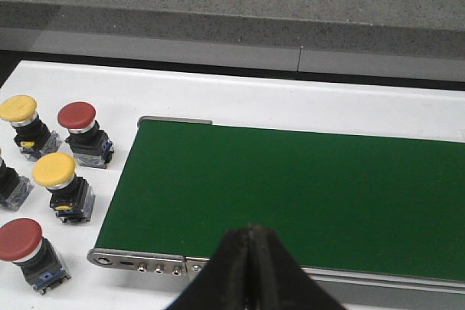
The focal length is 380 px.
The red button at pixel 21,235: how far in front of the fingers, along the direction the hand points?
about 176 mm

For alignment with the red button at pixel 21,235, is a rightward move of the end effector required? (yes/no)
no

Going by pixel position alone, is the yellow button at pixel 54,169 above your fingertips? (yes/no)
yes

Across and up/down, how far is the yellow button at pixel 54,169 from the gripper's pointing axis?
173 mm to the left; 51 mm down

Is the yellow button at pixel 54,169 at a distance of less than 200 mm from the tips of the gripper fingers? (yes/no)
no

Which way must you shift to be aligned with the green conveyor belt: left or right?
right

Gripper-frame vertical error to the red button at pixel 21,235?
88 mm down

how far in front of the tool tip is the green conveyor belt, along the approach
about 206 mm

